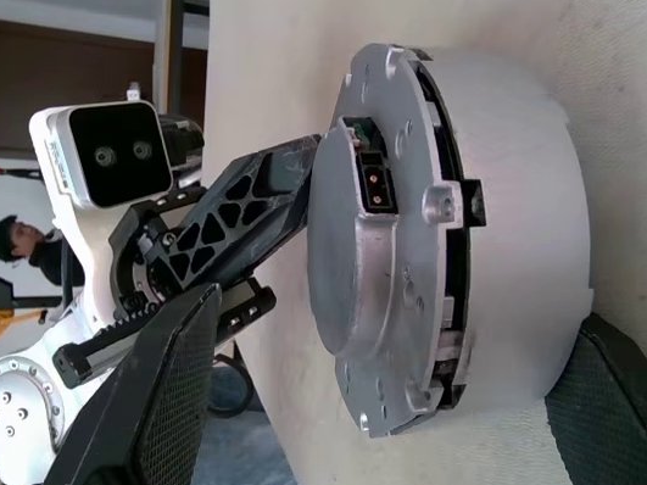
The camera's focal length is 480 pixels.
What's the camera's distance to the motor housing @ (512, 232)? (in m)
I'd say 0.071m.
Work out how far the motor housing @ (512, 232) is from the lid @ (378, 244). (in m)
Estimated: 0.021m.
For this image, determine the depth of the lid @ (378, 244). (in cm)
About 8.1cm from the camera.
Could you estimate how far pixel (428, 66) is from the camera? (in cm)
I'd say 8.2cm.
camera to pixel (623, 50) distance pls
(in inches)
Around 3.6in.
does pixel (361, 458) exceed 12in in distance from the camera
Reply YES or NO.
NO.
